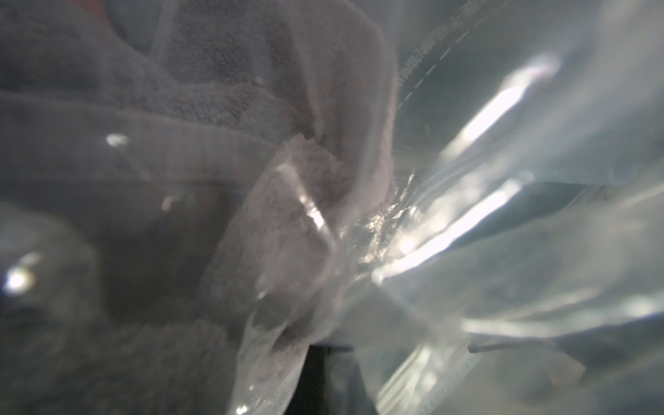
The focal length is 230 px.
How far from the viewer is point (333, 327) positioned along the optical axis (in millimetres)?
86
